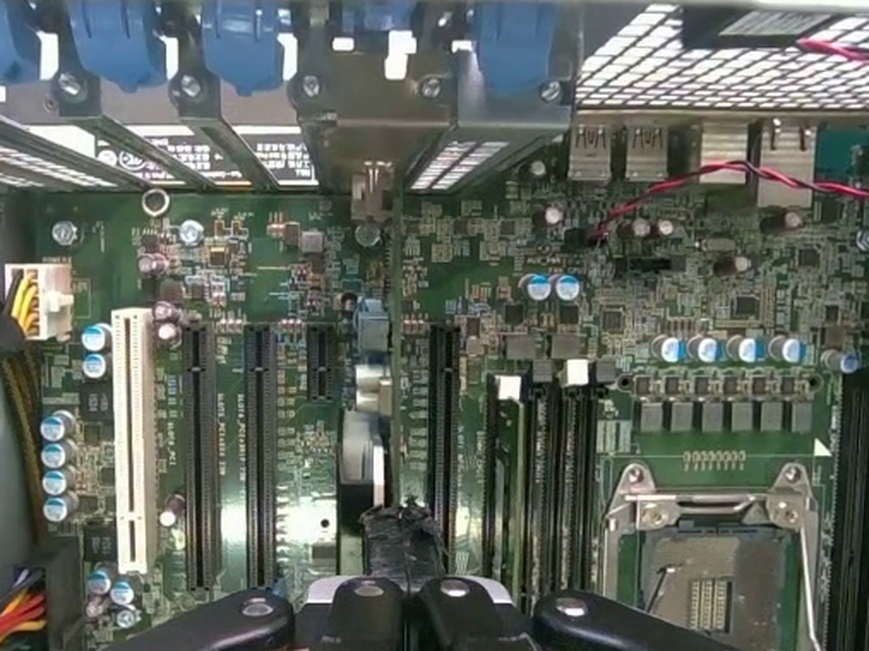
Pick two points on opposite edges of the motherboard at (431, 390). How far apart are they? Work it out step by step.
True size ≈ 27.4 cm
Edge pixels: (44, 376), (842, 406)
Apparent size = √((842 − 44)² + (406 − 376)²) = 799 px
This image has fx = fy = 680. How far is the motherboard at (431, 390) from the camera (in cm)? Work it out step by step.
Depth = focal length × true size ÷ apparent size = 680 × 27.4 ÷ 799 = 23.3 cm
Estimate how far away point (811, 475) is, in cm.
23.3
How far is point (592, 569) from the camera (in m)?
0.233
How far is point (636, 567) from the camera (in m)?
0.234
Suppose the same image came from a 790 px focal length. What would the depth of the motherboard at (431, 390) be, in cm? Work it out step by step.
Depth = focal length × true size ÷ apparent size = 790 × 27.4 ÷ 799 = 27.1 cm
